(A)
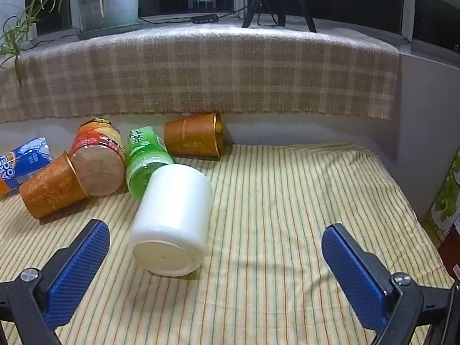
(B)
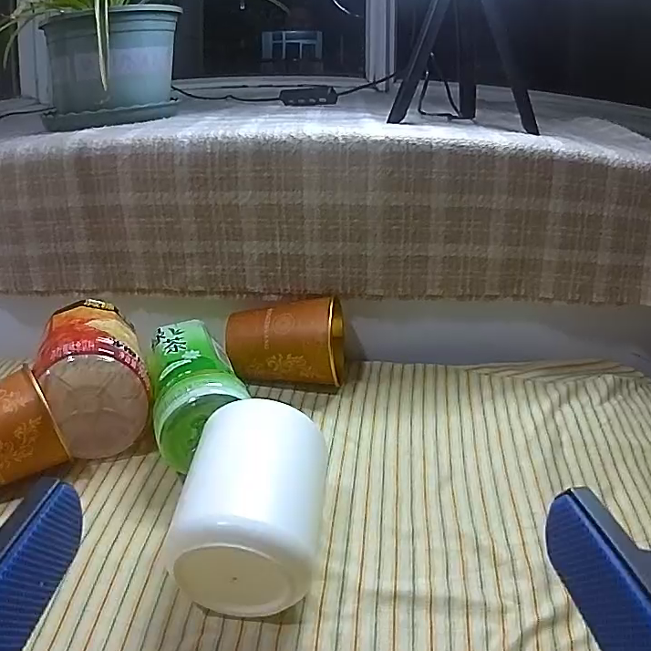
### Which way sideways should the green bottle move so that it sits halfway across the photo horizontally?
Right

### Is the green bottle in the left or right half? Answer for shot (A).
Left

